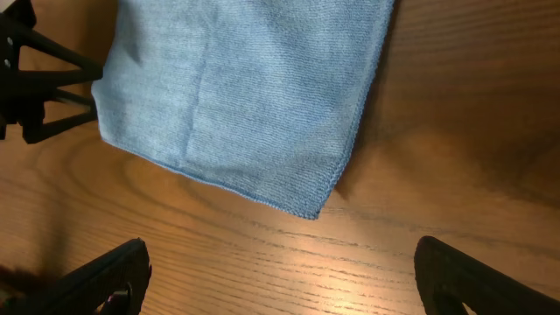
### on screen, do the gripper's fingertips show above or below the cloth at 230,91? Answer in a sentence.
In the shot, the gripper's fingertips are below the cloth at 230,91.

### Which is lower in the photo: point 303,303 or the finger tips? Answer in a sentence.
Point 303,303 is lower in the photo.

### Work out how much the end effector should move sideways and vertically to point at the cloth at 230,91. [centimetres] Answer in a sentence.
Pointing the fingers straight at the cloth at 230,91 calls for a shift of 4.0 cm to the left and 2.3 cm up.

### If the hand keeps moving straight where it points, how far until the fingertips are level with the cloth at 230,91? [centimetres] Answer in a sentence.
The forward distance from the fingertips along the tool axis to the cloth at 230,91 is 16.3 cm.

